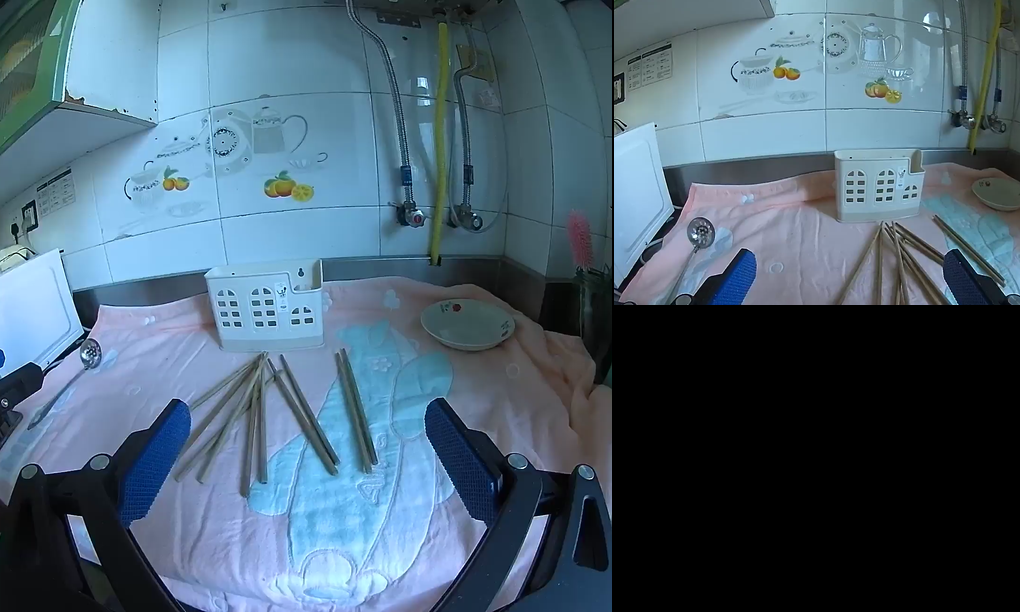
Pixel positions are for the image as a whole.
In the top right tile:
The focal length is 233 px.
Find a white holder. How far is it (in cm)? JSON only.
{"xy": [878, 187], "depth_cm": 47.1}
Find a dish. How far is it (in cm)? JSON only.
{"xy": [1000, 196], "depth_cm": 57.8}
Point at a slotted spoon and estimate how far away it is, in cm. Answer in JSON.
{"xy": [697, 239], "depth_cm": 38.4}
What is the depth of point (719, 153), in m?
0.531
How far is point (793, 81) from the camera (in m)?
0.504
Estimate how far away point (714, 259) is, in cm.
35.9
